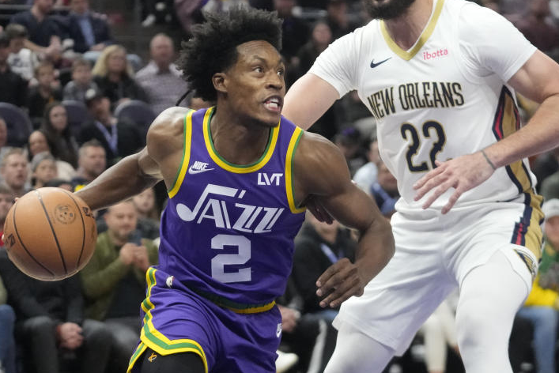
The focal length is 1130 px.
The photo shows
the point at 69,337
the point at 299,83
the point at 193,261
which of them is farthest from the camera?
the point at 69,337

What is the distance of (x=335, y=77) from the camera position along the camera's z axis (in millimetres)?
5259

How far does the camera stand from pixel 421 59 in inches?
197

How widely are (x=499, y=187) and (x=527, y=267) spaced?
397 millimetres

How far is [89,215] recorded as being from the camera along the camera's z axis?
4653 mm

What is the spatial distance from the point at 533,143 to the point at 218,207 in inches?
51.9

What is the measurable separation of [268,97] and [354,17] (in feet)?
28.5

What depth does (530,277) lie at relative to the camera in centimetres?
474

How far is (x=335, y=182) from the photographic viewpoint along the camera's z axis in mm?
4376

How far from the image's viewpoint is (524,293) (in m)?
4.67

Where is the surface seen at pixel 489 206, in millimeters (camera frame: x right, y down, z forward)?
(910, 87, 4888)

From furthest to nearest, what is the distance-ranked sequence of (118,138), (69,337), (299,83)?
(118,138), (69,337), (299,83)

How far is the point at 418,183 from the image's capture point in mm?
4456

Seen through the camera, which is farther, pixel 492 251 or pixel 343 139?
pixel 343 139

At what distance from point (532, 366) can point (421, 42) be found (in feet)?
16.6

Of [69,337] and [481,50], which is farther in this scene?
[69,337]

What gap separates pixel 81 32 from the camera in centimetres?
1153

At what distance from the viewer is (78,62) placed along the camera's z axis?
1048cm

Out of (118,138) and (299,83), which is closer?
(299,83)

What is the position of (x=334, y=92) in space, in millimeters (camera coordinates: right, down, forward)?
(255, -437, 5277)

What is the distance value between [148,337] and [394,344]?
1212 millimetres

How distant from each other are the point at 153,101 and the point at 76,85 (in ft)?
2.47

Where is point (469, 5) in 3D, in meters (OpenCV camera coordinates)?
(0.85, -0.81, 5.05)
